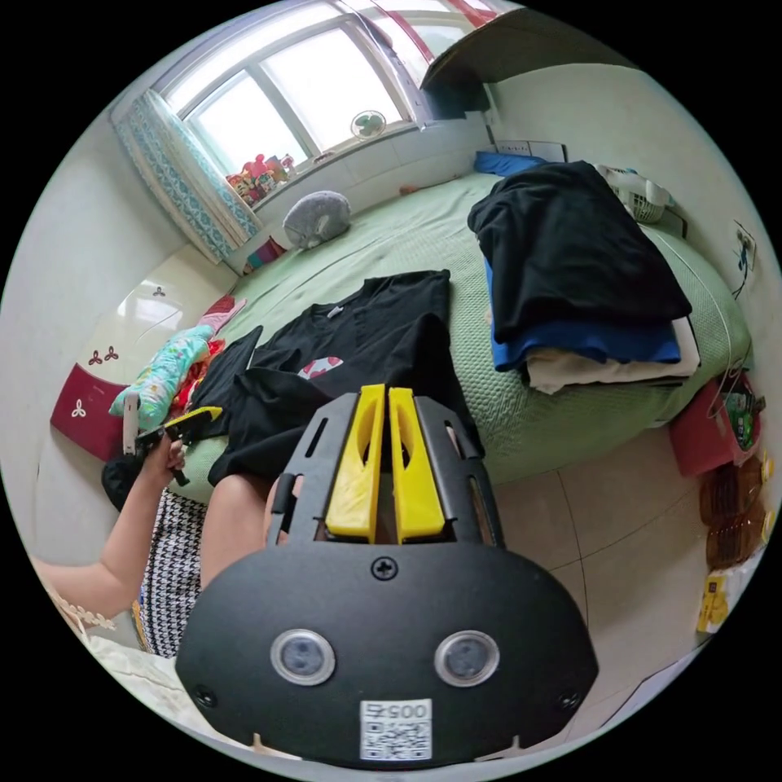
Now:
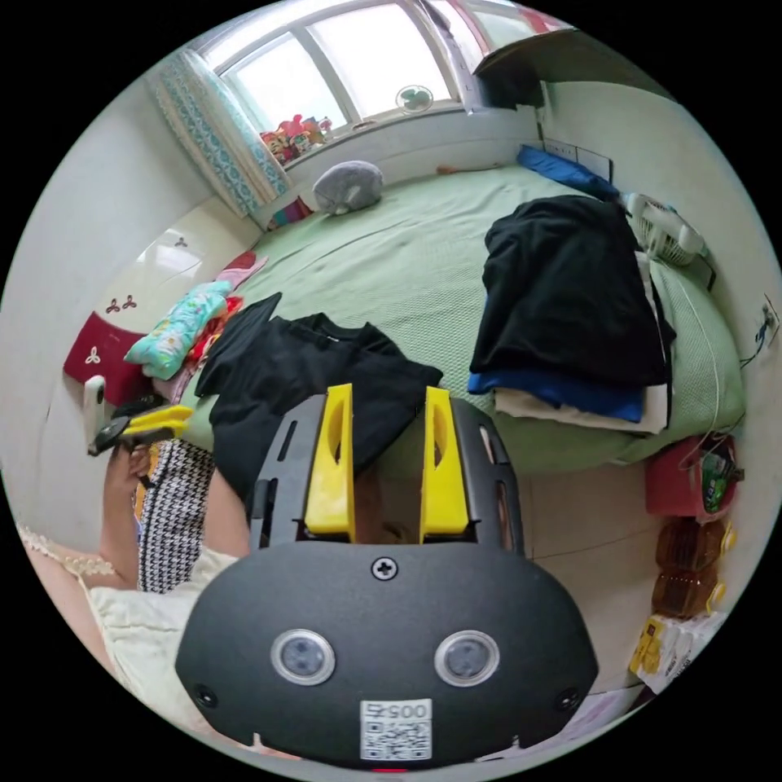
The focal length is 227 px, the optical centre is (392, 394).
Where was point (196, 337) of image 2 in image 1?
[180, 383]
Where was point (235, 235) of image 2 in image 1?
[211, 283]
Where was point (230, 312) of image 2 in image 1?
[213, 354]
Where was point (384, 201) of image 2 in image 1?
[353, 228]
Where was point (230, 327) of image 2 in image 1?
[212, 369]
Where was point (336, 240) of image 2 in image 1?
[312, 269]
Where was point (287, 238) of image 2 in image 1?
[264, 278]
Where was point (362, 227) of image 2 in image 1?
[337, 253]
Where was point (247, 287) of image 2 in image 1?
[228, 329]
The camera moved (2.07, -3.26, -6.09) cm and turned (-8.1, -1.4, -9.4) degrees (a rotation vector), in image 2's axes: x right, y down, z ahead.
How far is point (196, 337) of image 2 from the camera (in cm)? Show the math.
In image 1: (180, 383)
Lens distortion: too large to triangulate
Depth by eye: about 71.3 cm
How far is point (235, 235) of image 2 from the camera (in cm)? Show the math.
In image 1: (211, 283)
Lens distortion: too large to triangulate
Depth by eye: about 119.2 cm
